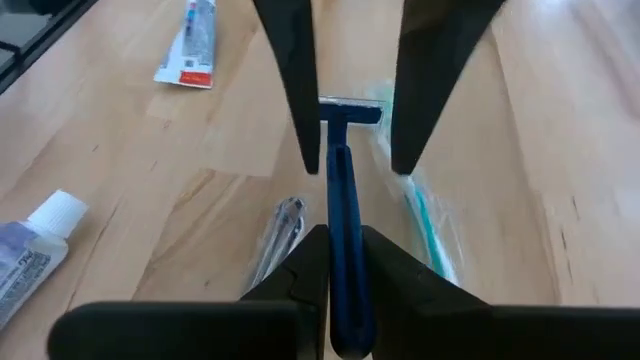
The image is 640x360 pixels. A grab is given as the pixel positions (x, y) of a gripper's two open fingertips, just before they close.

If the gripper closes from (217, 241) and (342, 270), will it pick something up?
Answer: No

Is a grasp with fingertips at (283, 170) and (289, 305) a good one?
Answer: Yes

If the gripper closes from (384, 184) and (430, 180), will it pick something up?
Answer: No

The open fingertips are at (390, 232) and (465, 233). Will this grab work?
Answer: Yes

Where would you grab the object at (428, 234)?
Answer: [[397, 233], [455, 227]]

